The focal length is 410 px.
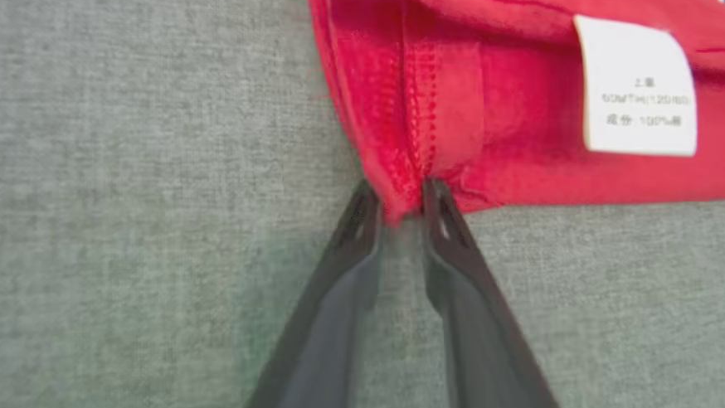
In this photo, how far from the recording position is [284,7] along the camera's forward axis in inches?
3.73

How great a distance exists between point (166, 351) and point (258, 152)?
45 millimetres

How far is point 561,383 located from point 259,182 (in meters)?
0.090

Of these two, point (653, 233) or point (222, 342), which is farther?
point (653, 233)

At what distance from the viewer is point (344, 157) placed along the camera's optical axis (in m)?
0.095

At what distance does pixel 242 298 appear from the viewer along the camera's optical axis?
0.293 feet

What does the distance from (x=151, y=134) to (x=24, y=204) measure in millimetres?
27

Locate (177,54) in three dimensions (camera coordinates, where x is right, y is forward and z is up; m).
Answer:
(-0.041, 0.090, 0.034)

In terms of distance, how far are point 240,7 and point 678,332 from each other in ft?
0.478

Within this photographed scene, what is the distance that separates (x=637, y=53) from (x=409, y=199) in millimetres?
61

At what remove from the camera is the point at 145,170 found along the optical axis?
87 mm

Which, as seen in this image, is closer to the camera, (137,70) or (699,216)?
(137,70)

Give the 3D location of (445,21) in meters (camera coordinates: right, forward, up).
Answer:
(0.020, 0.091, 0.044)

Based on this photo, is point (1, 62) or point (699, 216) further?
point (699, 216)

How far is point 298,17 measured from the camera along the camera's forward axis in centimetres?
9.5

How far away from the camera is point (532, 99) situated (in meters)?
0.097

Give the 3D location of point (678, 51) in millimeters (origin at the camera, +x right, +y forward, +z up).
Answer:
(74, 85, 35)

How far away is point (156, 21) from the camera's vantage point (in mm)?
89

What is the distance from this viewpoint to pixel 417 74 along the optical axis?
0.296 feet

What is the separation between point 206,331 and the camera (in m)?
0.088
